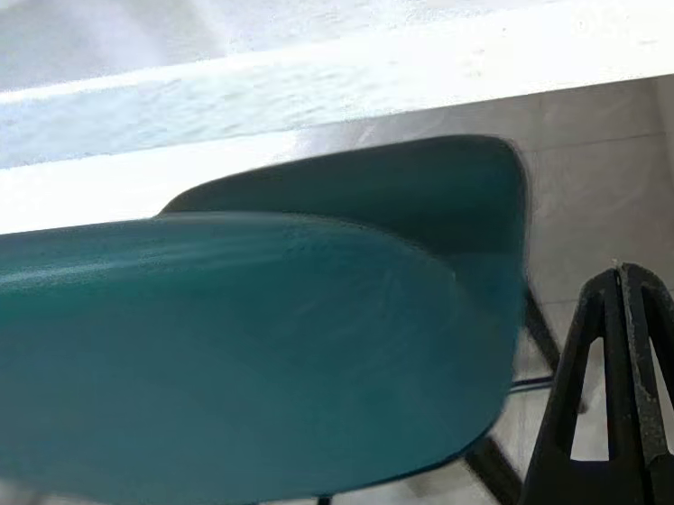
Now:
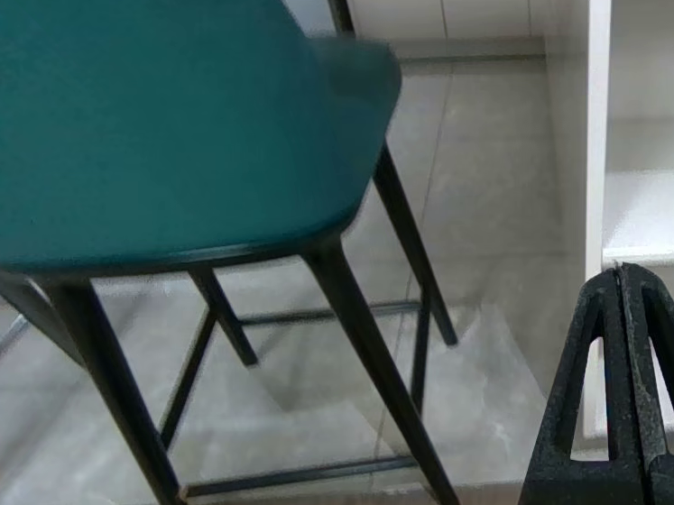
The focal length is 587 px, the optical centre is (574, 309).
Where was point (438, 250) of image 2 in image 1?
[554, 291]
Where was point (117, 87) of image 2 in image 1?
[235, 395]
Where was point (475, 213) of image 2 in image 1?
[588, 241]
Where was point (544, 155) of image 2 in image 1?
[655, 162]
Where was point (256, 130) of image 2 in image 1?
[397, 387]
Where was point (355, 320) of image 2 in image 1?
[505, 488]
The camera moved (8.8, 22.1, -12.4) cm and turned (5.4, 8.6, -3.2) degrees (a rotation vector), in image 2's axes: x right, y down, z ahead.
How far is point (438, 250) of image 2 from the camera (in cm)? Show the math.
Match in image 1: (554, 291)
Lens distortion: small
Without the rotation = (554, 291) rotated by (-5.4, -8.6, 3.2) degrees = (464, 343)
Disparity in y = 343 - 250 = 93 px
Pixels from centre = 343 - 309 = 34 px
Depth = (focal length * move down - pixels from centre * move ahead) / disparity = (587 * 22.1 - 34 * (-12.4)) / 93 = (12972.7 - (-421.6)) / 93 = 13394.3 / 93 = 144.0 cm
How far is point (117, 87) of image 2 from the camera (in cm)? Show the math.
Match in image 1: (235, 395)
Lens distortion: too large to triangulate
Depth: about 40.7 cm
